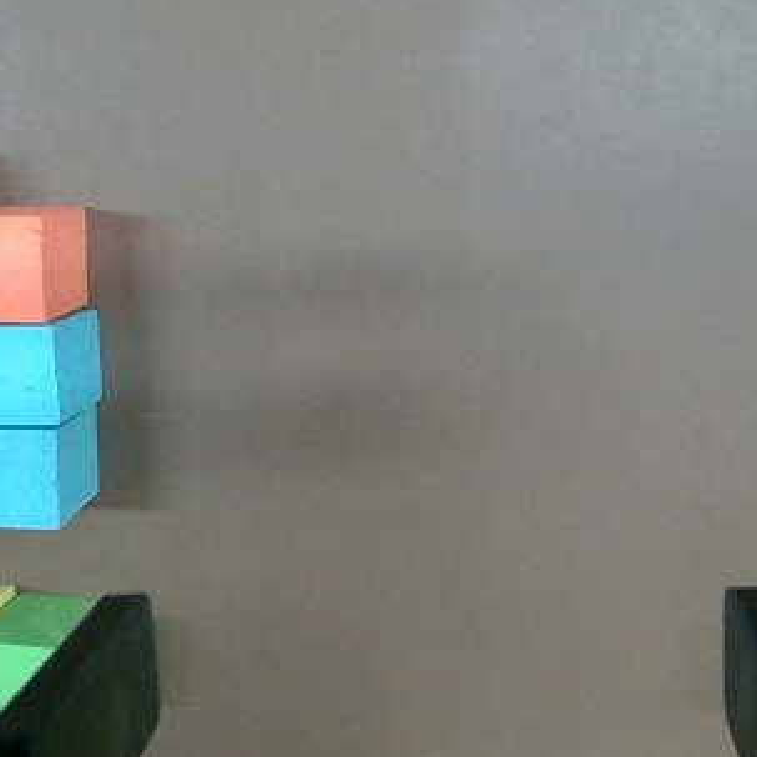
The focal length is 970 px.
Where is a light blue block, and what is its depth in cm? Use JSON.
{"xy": [26, 376], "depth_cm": 56.0}
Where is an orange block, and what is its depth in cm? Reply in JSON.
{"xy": [13, 261], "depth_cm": 54.9}
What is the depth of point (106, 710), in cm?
13.7
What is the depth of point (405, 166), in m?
0.600
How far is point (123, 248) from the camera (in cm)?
60.9
